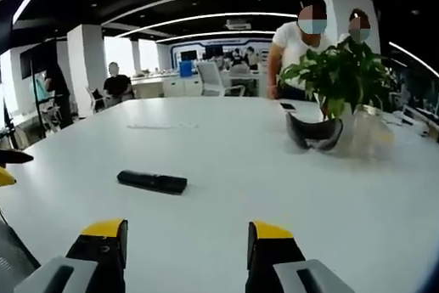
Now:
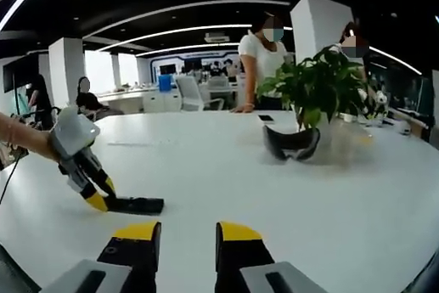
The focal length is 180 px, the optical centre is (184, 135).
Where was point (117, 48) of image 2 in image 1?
[137, 34]
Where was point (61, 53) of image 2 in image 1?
[80, 39]
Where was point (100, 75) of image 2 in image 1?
[121, 60]
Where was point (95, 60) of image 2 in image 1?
[115, 46]
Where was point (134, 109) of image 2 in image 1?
[154, 93]
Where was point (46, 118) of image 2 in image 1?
[64, 103]
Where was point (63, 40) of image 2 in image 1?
[81, 27]
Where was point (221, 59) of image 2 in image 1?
[242, 46]
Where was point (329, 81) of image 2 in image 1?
[354, 71]
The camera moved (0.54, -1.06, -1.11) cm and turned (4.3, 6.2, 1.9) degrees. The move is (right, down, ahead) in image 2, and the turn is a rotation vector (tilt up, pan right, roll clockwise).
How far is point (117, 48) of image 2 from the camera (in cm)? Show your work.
Same point in image 1: (137, 34)
Lens distortion: too large to triangulate
Depth by eye ≈ 486.6 cm
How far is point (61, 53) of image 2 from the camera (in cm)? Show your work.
Same point in image 1: (80, 39)
Lens distortion: too large to triangulate
Depth by eye ≈ 297.9 cm
